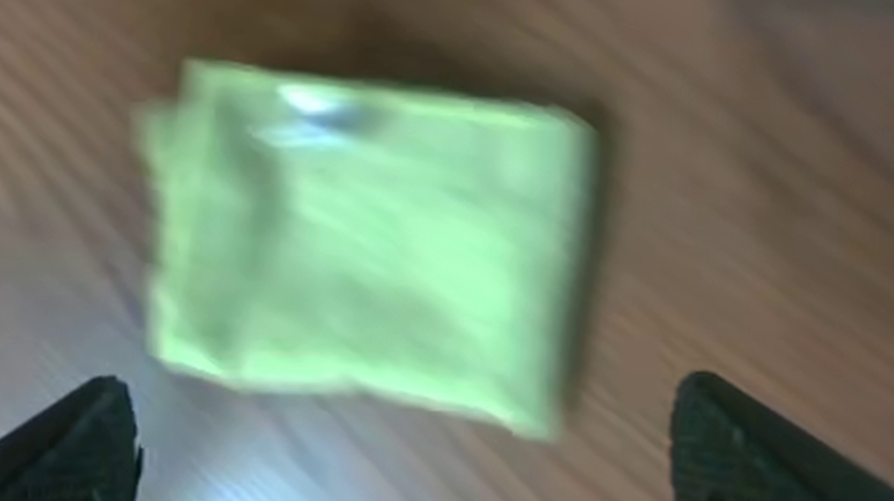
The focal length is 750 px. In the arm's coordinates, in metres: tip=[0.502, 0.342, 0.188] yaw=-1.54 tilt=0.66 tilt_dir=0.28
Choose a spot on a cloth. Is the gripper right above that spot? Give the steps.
Cloth: at (370, 206)
Going straight down, the gripper lands at: (488, 363)
Error right in the image: about -0.037 m
Error up in the image: about 0.051 m
Image right, in the arm's axes = (cos(yaw), sin(yaw)) = (cos(-1.54), sin(-1.54)) = (0.031, -1.000)
Image up, in the arm's axes = (-sin(yaw), cos(yaw)) = (1.000, 0.031)
Move = error right * image right + error up * image up = -0.037 * (0.031, -1.000) + 0.051 * (1.000, 0.031) = (0.050, 0.039) m
Target = tip + move = (0.502, 0.342) + (0.050, 0.039) = (0.552, 0.381) m
Distance to move = sqrt(0.050^2 + 0.039^2) = 0.063 m
Lined up (within 0.02 m)? 0.063 >= 0.02, so no
